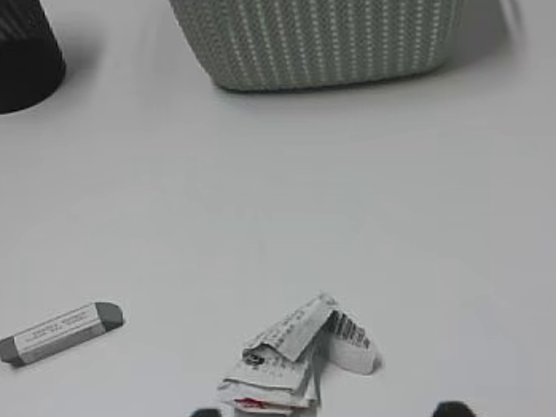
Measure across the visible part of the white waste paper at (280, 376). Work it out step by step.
Actual size ≈ 6.9 cm
Opposite edges: (234, 407), (357, 325)
Size in pixels = √((357 − 234)² + (407 − 325)²) = 148 px
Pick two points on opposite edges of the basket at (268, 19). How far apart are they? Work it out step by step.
Actual size ≈ 16.8 cm
Opposite edges: (179, 21), (458, 21)
Size in pixels = 458 − 179 = 279 px
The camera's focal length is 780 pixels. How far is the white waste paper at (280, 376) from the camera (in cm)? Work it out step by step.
Depth = focal length × actual size ÷ size in pixels = 780 × 6.9 ÷ 148 = 36.4 cm
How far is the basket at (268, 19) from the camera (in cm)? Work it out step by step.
Depth = focal length × actual size ÷ size in pixels = 780 × 16.8 ÷ 279 = 47.0 cm
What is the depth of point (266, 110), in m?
0.498
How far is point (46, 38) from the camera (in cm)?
52.0
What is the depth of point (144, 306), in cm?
40.9
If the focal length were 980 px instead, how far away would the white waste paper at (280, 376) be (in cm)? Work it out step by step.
Depth = focal length × actual size ÷ size in pixels = 980 × 6.9 ÷ 148 = 45.7 cm
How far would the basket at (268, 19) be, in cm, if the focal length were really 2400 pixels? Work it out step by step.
Depth = focal length × actual size ÷ size in pixels = 2400 × 16.8 ÷ 279 = 144.5 cm
